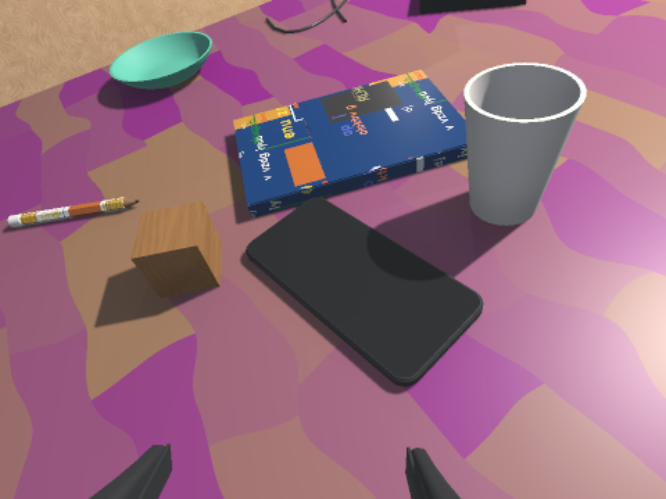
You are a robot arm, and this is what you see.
Query: Give an estimate of the distance between the book seen at (347, 142) and the spot at (656, 484).
Result: 0.30 m
Query: Give an estimate of the distance between the pencil seen at (71, 212) and the cup seen at (516, 146).
Result: 0.36 m
Query: Give an estimate of the distance between the bowl seen at (163, 60) and the block seen at (178, 250).
Result: 0.41 m
Query: Give an estimate of the distance between the phone seen at (366, 289) and the spot at (545, 462).
Result: 0.13 m
